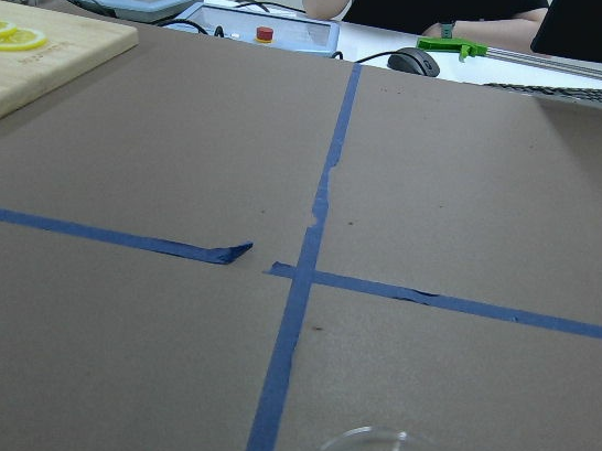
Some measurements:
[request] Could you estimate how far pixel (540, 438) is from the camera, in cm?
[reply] Approximately 20.5 cm
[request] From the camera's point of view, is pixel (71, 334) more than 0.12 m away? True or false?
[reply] True
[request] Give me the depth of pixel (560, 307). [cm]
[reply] Approximately 27.8 cm
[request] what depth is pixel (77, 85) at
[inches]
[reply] Approximately 17.3 in
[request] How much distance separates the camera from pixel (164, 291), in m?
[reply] Approximately 0.249 m
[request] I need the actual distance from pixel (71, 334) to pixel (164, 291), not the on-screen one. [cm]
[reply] Approximately 4.5 cm
